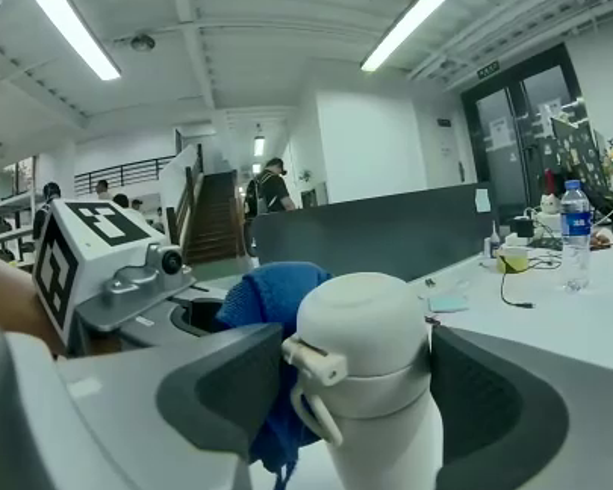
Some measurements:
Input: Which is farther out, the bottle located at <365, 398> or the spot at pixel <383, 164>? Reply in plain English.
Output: The spot at pixel <383, 164>, I'd say.
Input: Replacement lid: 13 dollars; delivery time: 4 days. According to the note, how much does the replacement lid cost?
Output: 13 dollars
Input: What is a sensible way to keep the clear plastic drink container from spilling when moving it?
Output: Keep it upright, cap closed
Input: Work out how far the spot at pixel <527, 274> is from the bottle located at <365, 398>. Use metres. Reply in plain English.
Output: About 0.64 meters, straight-line.
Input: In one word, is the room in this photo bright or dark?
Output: Bright
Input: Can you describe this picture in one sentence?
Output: A gripper's dark jaws are on either side of a white bottle beside a blue cloth, in a bright indoor workspace with a staircase and people in the background.
